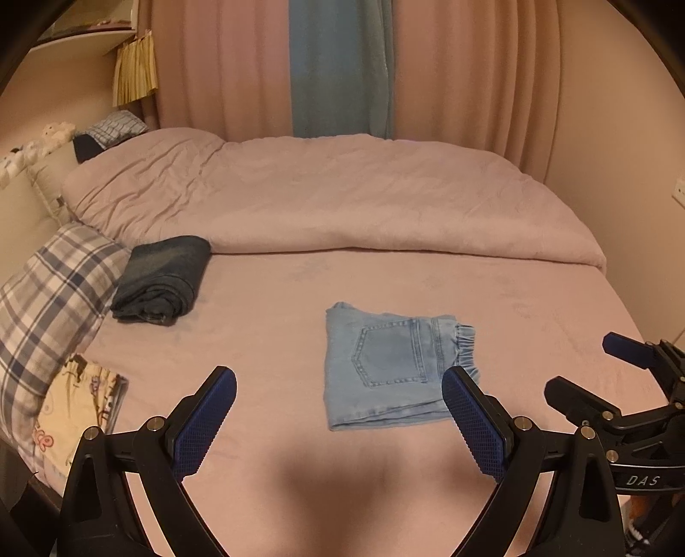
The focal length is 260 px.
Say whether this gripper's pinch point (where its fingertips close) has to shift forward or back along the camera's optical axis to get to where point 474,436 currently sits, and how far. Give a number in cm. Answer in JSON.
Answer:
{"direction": "back", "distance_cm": 5.3}

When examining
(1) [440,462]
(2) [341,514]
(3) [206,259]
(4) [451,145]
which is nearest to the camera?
(2) [341,514]

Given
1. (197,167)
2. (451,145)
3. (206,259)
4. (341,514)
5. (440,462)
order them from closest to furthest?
(341,514) → (440,462) → (206,259) → (197,167) → (451,145)

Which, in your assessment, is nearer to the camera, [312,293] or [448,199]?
[312,293]

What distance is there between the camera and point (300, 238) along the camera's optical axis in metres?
0.55

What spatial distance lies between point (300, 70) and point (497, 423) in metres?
1.31

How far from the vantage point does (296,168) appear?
2.631 feet

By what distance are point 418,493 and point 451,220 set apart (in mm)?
530

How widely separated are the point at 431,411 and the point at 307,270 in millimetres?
357

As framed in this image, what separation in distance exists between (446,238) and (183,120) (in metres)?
1.37

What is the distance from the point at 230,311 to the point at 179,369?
146mm

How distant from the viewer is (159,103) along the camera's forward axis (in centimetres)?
86.3

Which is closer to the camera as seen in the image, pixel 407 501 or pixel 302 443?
pixel 407 501

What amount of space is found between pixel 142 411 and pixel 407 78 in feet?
4.52

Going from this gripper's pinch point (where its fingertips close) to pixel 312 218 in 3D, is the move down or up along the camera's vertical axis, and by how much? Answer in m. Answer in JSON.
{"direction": "up", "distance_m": 0.192}

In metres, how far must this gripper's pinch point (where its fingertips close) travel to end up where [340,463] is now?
0.23

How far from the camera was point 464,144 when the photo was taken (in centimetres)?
102.6

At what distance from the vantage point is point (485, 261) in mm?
548

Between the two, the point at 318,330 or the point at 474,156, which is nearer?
the point at 318,330

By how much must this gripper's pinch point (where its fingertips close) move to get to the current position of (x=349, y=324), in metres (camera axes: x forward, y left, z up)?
(0.280, -0.015, -0.018)

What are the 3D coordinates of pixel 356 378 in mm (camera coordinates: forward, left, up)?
(350, -22, -120)

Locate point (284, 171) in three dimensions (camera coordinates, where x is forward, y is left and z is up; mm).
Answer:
(782, 180, 389)

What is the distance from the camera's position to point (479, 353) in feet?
1.26

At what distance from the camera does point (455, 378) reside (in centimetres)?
9.9

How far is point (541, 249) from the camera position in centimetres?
52.5

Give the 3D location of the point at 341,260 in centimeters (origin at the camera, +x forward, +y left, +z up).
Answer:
(55.6, -0.1, 6.5)

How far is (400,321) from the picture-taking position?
380 millimetres
